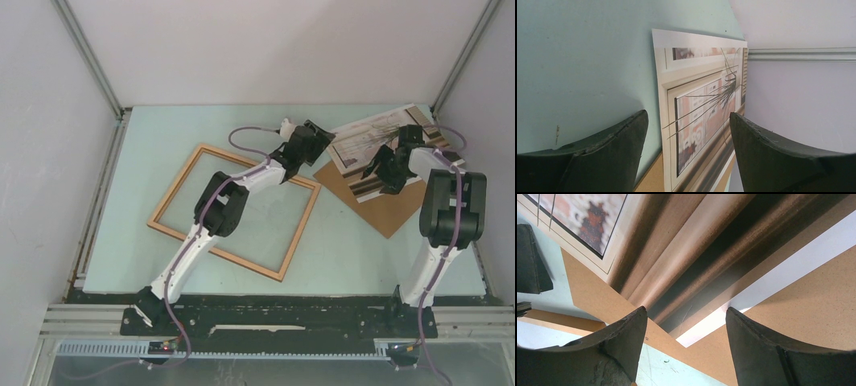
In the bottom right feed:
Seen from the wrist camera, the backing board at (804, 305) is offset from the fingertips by 87 mm to the right.
